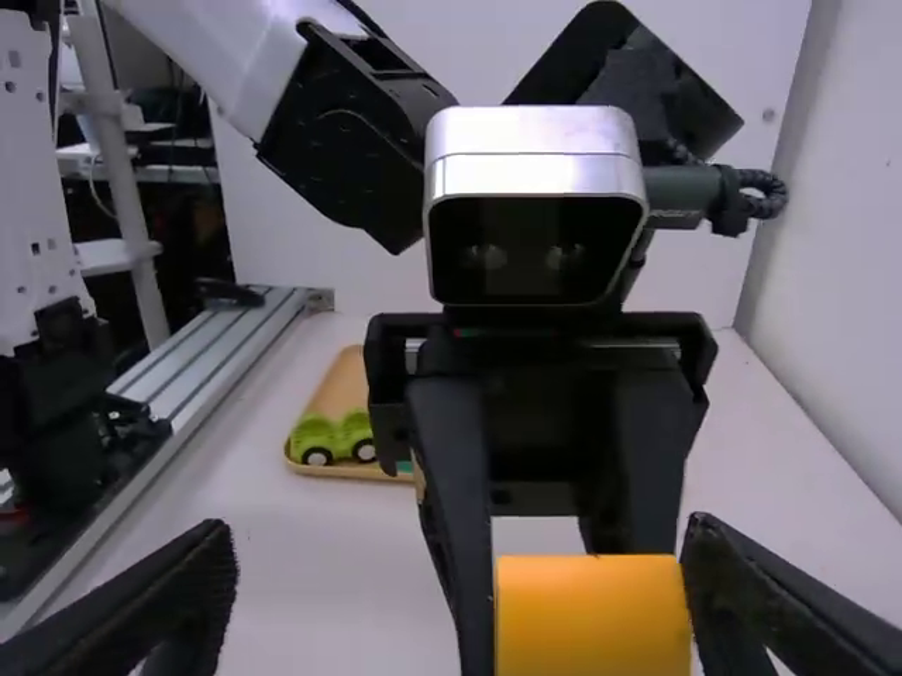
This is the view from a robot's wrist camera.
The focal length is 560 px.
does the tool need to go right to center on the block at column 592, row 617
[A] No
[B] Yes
B
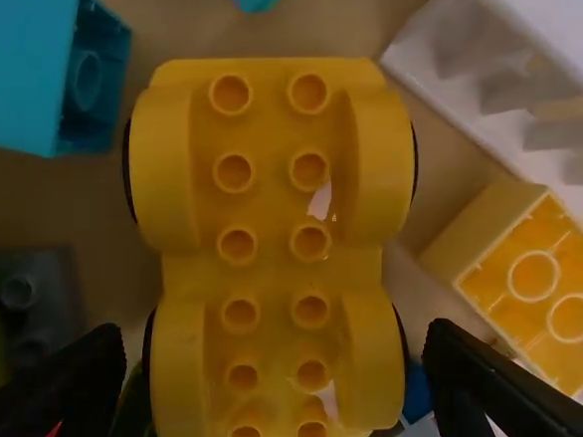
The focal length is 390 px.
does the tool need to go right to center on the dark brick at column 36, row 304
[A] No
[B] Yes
A
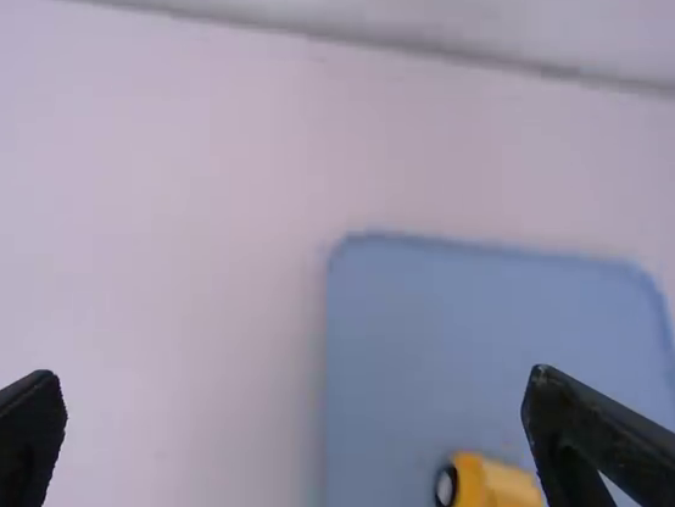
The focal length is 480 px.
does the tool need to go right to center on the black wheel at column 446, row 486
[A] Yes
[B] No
A
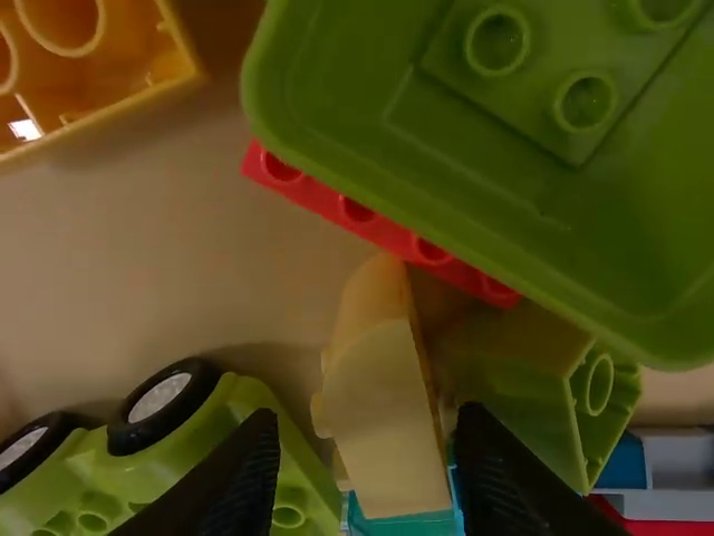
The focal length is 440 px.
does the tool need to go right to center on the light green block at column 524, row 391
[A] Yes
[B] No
A
